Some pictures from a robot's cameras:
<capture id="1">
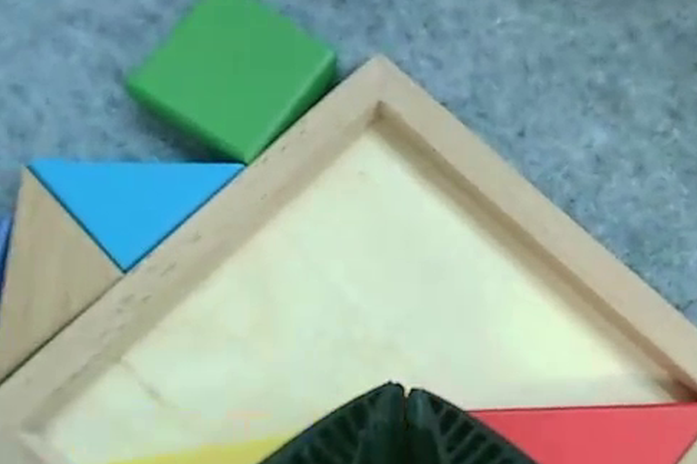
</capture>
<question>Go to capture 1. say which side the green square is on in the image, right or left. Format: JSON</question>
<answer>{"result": "left"}</answer>
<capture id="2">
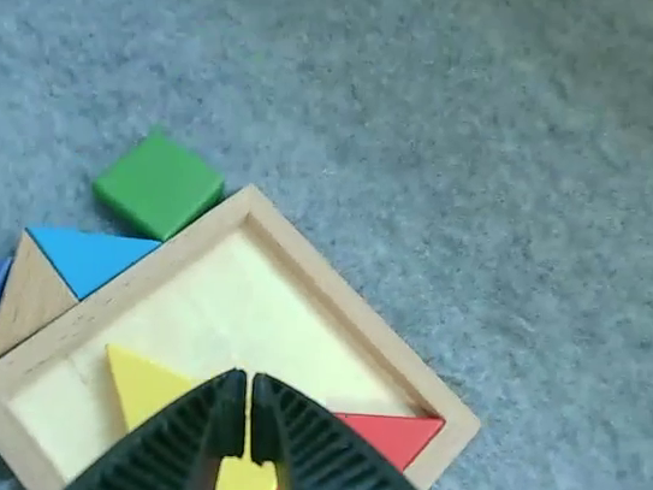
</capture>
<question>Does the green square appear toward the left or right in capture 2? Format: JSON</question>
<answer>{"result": "left"}</answer>
